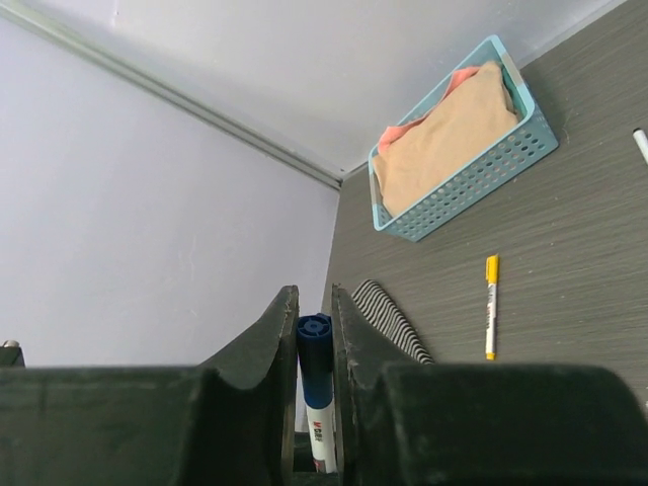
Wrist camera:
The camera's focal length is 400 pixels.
From the lens, the blue pen cap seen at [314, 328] is about thirteen centimetres away.
